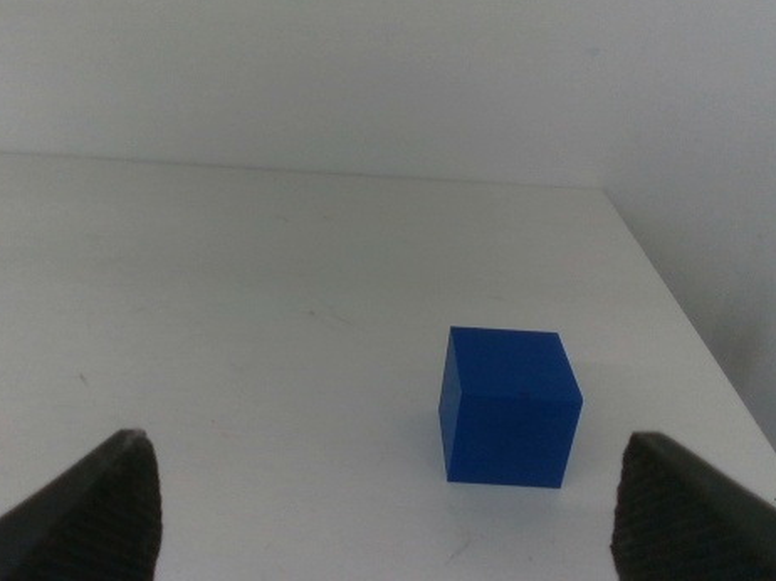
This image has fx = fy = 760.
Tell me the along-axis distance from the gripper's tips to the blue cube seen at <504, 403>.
Around 17.8 cm to go.
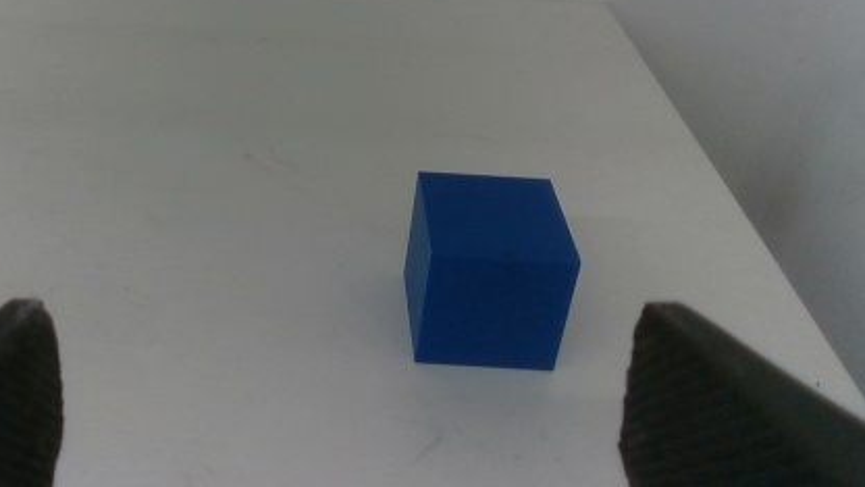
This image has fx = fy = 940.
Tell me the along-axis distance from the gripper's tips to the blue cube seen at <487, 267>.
Around 17.9 cm to go.
